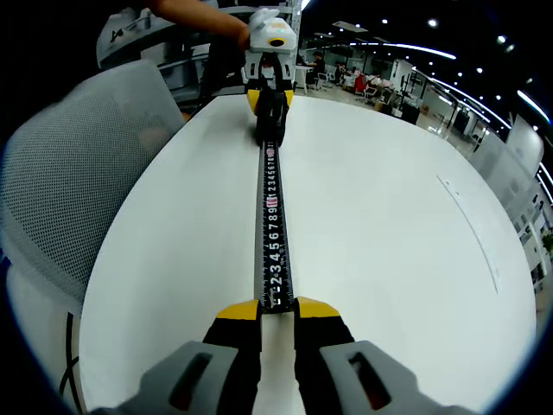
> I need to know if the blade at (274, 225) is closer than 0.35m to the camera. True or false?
true
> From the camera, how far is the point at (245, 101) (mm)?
About 471mm.
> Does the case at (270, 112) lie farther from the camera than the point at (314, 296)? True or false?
true
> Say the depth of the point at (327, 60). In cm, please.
Its depth is about 392.3cm.
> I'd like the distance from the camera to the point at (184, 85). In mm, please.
The point at (184, 85) sits about 1037mm away.
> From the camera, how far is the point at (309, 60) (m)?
Maybe 3.629m.
